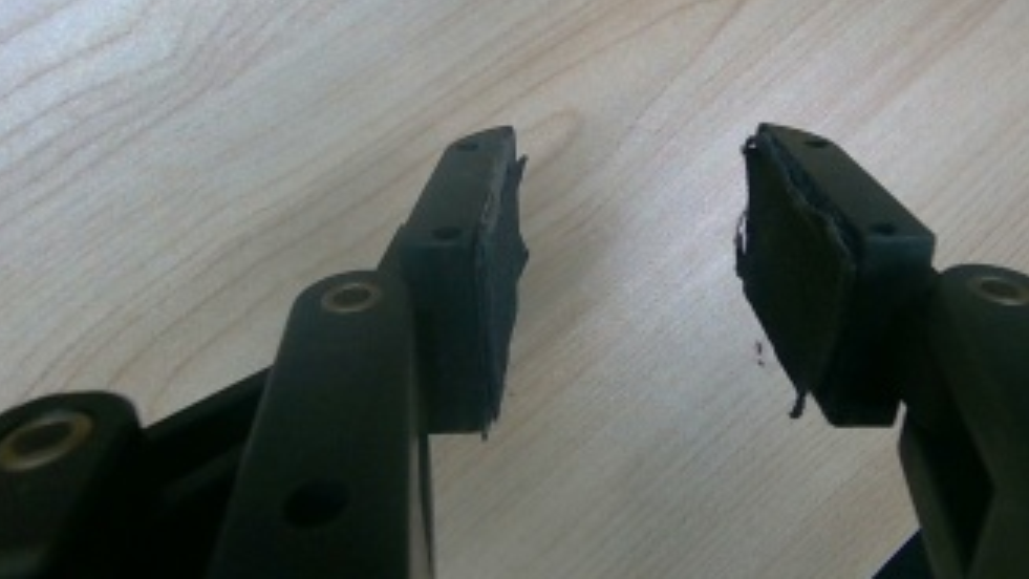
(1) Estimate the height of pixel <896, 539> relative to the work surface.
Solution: roughly 0 millimetres
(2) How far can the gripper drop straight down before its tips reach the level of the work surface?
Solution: roughly 37 millimetres
